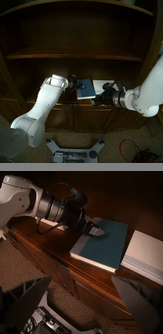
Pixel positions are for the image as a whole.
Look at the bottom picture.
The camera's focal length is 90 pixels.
Does point (122, 219) appear closer to the camera than the blue book at pixel (102, 247) in this picture?
no

Guess how far point (123, 224) is from the lens.
0.376 m

When you look at this picture and think about how far things are from the camera, which would you say is nearer, point (69, 183) or point (9, 243)?
point (69, 183)

I'd like the distance from the camera to point (63, 301).
0.911 m

